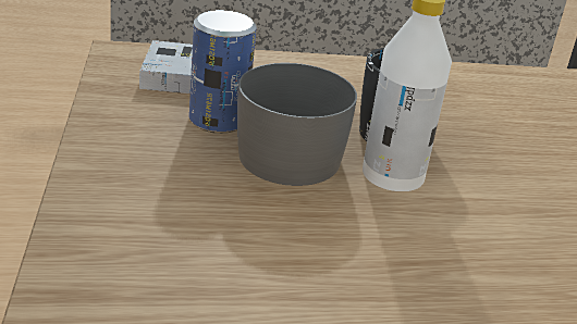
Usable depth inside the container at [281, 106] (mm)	81
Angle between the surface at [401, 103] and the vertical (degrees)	0
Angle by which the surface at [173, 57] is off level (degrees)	0
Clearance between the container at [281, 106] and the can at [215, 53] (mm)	10
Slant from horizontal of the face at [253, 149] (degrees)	84
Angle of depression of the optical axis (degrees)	32
